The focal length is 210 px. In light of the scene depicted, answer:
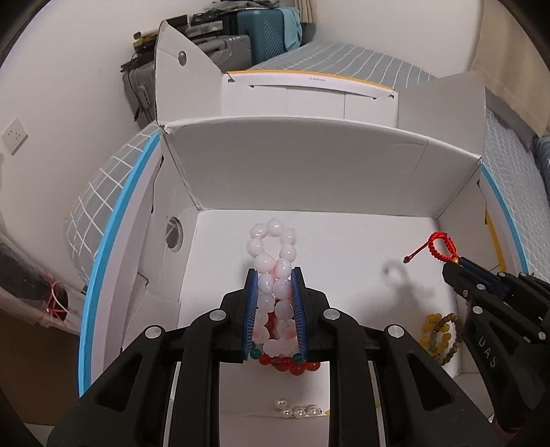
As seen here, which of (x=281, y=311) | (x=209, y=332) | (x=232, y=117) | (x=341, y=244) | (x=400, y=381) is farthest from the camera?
(x=341, y=244)

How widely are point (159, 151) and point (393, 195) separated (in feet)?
0.781

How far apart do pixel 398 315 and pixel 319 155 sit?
0.178 m

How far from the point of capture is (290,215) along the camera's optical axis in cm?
24.2

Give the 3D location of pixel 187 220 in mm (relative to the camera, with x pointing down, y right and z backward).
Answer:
(-6, -93, -215)

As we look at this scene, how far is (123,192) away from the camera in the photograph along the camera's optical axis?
0.372ft

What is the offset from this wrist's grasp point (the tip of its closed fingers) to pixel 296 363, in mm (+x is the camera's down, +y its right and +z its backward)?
(82, 20, -20)

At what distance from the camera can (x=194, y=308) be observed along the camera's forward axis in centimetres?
18.8

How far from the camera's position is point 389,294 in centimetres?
19.0

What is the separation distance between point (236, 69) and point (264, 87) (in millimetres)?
460

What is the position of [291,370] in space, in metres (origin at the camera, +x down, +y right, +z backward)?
(0.124, 0.016, -0.151)

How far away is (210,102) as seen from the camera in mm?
273

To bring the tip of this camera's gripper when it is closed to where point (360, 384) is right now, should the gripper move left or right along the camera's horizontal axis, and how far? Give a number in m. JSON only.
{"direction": "right", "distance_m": 0.024}

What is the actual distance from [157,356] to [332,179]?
0.641 feet

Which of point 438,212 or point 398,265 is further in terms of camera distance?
point 438,212

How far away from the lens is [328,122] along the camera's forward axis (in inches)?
5.74

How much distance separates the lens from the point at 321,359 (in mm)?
62

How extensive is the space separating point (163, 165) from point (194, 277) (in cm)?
11.5

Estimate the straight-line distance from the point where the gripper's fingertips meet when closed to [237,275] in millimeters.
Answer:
85

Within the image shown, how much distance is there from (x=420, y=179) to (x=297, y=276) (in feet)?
0.589

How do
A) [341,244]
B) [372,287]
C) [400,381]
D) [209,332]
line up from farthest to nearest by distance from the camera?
1. [341,244]
2. [372,287]
3. [209,332]
4. [400,381]

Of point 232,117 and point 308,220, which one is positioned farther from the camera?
point 308,220

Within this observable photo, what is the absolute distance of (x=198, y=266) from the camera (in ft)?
0.693

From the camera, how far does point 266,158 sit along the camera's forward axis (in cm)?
18.0

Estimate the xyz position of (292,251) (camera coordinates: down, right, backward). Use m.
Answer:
(0.016, 0.011, -0.127)

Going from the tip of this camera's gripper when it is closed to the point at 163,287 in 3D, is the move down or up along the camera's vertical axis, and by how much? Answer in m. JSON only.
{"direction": "down", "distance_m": 0.019}

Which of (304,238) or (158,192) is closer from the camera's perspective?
(158,192)
